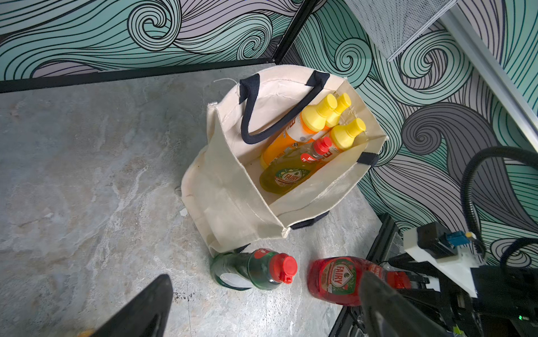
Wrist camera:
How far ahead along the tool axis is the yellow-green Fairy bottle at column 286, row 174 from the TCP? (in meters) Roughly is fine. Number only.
0.32
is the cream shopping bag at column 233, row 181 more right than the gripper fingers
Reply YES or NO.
NO.
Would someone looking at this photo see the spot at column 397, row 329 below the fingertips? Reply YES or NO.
YES.
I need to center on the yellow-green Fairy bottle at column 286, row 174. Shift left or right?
right
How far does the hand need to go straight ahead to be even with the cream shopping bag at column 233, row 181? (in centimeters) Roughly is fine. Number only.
12
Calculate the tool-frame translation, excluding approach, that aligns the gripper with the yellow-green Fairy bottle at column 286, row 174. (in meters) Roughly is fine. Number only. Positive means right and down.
[0.05, 0.11]
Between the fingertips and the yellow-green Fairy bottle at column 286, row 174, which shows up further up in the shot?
The yellow-green Fairy bottle at column 286, row 174.
